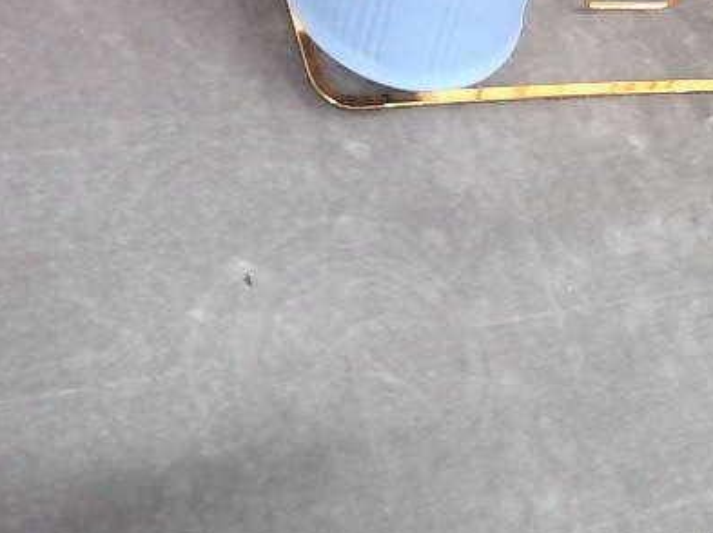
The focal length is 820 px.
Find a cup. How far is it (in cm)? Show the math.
Position in the image: (418, 11)
Opposite edges: (294, 12), (523, 12)
Span in the image = 523 - 294 = 229 px
Physical span: about 7.6 cm
Depth = focal length * physical span / span in the image = 820 * 7.6 / 229 = 27.2 cm
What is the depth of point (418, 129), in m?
0.327
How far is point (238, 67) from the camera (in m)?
0.307
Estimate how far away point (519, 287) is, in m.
0.318
